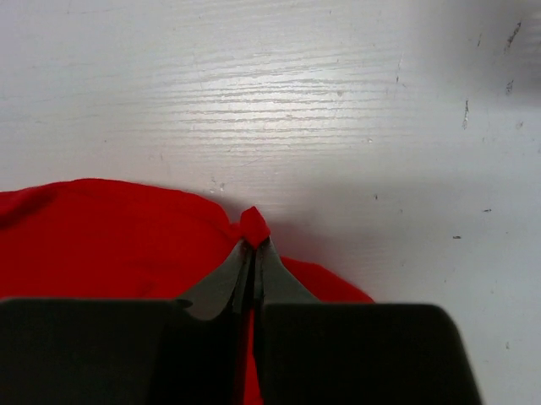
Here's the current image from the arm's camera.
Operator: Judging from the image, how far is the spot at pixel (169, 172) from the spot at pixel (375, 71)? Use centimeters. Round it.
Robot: 13 cm.
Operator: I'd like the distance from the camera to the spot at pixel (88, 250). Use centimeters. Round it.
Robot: 21 cm.
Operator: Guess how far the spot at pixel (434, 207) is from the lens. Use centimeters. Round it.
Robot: 19 cm.
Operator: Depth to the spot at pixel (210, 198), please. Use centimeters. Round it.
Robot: 20 cm.
